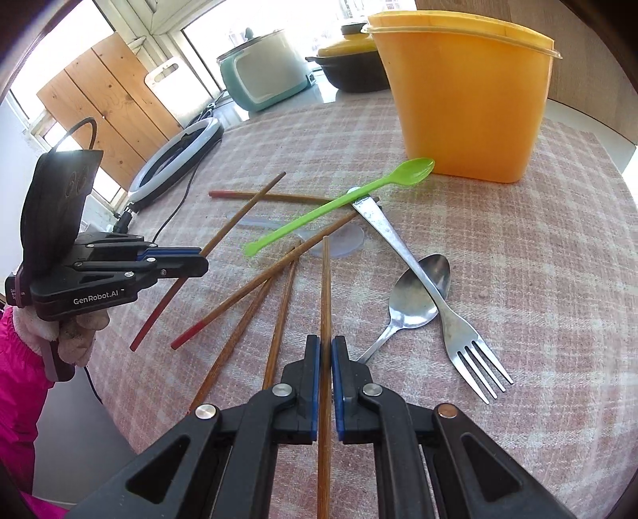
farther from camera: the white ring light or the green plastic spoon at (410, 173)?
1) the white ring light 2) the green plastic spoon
1
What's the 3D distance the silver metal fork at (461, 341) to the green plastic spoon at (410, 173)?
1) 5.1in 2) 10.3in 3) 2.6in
1
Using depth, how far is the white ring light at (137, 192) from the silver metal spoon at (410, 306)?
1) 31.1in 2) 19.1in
2
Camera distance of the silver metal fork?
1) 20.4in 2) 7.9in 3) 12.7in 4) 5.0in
4
